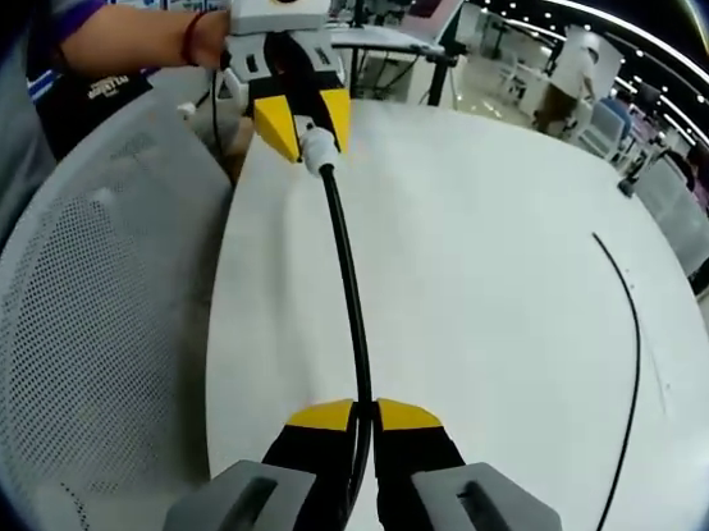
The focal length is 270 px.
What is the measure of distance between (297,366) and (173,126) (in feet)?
0.905

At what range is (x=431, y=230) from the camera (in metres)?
0.289

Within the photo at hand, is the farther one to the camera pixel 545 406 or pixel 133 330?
pixel 545 406

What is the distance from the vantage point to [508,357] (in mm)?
209

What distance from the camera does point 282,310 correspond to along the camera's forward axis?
8.62 inches

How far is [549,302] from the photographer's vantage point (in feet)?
0.812

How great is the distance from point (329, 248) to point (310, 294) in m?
0.053

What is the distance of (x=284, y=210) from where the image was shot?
28.8cm

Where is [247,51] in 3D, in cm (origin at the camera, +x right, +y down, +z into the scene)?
(-7.1, -14.3, 12.9)

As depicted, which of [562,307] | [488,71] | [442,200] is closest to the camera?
[562,307]

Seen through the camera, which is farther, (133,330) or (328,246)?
(328,246)

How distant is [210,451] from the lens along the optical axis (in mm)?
142

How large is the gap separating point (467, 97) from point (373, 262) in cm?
400.0

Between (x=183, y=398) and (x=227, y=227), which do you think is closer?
(x=183, y=398)

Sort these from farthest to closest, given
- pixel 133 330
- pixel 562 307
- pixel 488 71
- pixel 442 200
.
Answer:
pixel 488 71 > pixel 442 200 > pixel 562 307 > pixel 133 330

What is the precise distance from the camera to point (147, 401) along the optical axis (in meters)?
0.137

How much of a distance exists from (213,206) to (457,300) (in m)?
0.282

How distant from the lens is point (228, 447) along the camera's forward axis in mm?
148

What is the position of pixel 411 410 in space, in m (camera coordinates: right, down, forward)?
(0.022, 0.055, 0.092)

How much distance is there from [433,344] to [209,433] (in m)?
0.192

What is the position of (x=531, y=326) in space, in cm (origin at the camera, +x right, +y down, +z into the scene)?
(18.0, 6.1, 22.8)

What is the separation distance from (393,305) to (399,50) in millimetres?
497

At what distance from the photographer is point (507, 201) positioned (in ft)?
1.131
